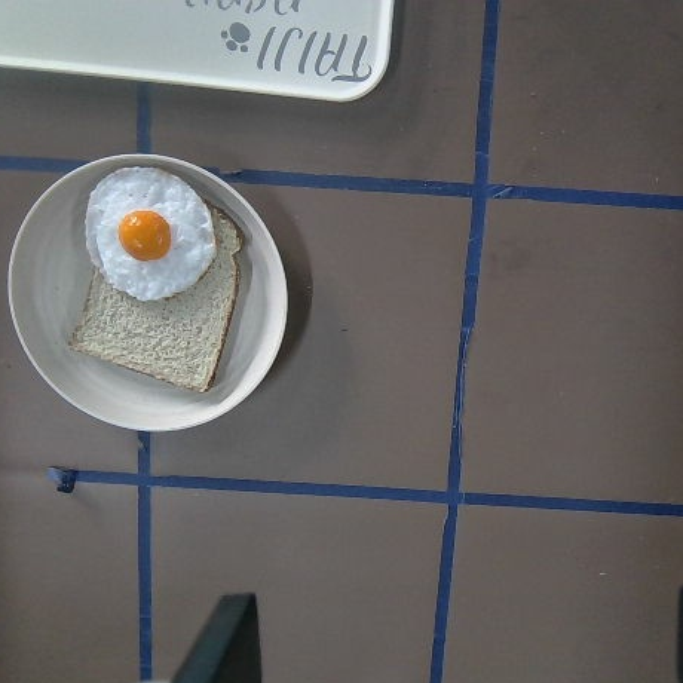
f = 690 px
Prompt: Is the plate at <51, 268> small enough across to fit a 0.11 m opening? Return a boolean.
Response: False

